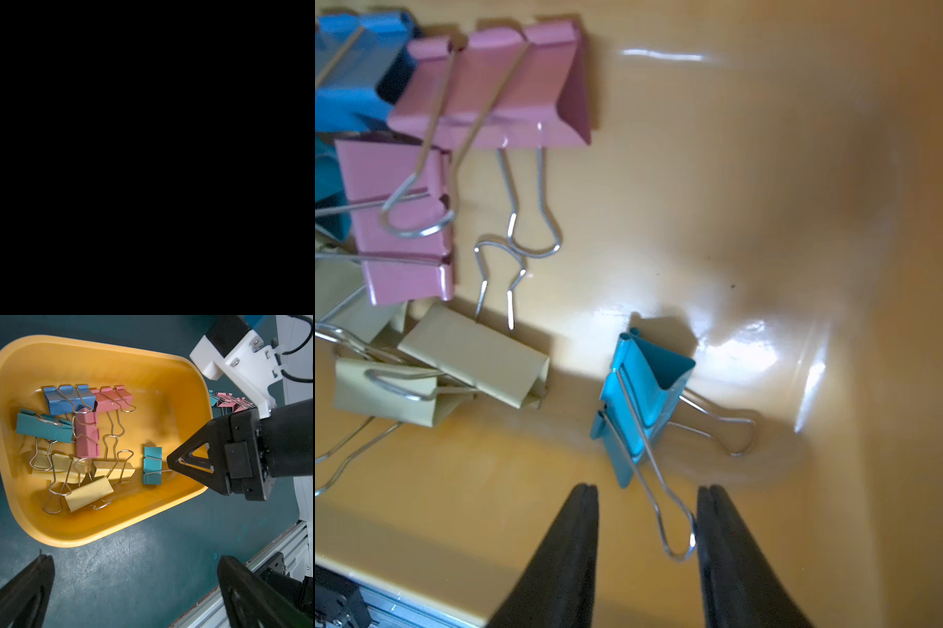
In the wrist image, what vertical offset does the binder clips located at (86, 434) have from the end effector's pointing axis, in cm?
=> up by 3.0 centimetres
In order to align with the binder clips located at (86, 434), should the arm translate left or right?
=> left
